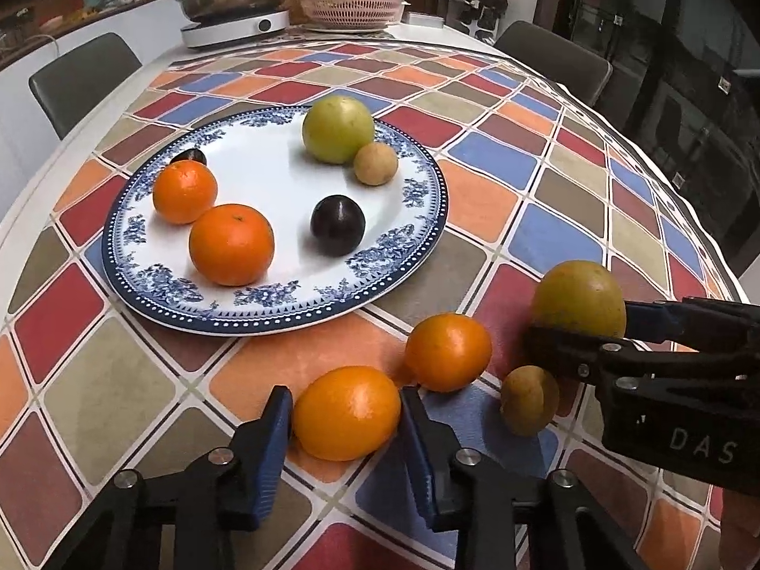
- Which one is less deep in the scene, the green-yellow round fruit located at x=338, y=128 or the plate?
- The plate
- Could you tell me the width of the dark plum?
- 2.7 centimeters
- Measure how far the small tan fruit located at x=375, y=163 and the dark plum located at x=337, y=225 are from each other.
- 6.3 centimeters
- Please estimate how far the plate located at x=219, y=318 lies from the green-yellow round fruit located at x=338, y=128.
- 13.8 centimeters
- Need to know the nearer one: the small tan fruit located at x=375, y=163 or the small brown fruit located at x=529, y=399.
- The small brown fruit
